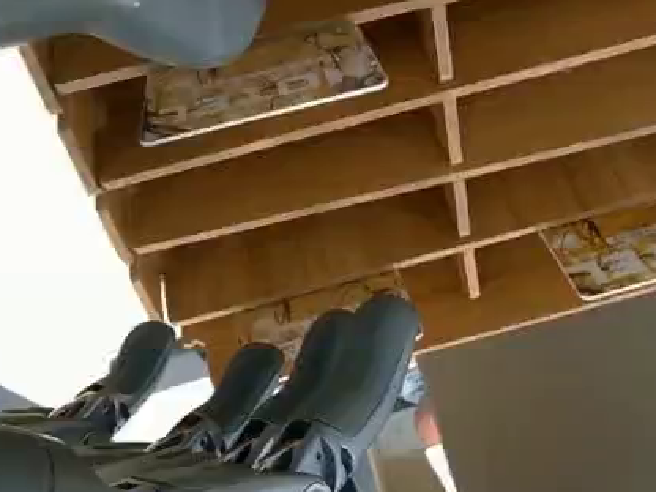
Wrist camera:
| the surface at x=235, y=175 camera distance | 8.3 inches |
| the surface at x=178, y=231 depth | 8.0 inches |
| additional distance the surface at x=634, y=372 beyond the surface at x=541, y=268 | 4.0 inches |
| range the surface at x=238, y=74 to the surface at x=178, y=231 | 2.3 inches |
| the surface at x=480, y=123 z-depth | 8.3 inches |
